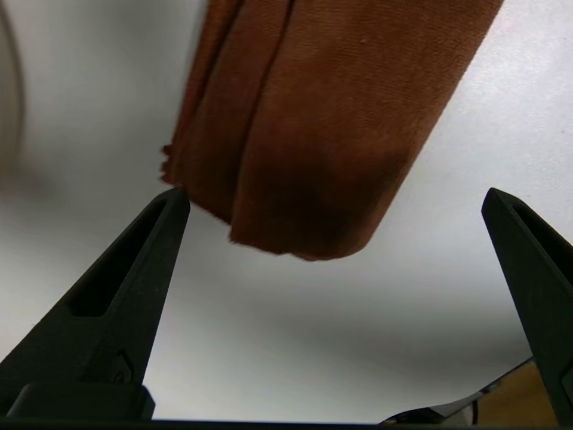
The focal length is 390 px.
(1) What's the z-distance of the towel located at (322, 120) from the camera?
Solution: The depth is 15.3 centimetres.
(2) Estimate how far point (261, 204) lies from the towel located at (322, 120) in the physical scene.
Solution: It's about 4.2 centimetres.
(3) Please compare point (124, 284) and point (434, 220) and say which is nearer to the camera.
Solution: Point (124, 284) is the nearer one.
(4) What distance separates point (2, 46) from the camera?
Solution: I'd say 17.1 centimetres.
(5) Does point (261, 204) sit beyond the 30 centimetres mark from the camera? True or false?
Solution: false
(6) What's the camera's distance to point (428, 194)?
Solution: Close to 19.7 centimetres.
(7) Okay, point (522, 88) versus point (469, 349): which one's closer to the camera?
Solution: Closer: point (522, 88)
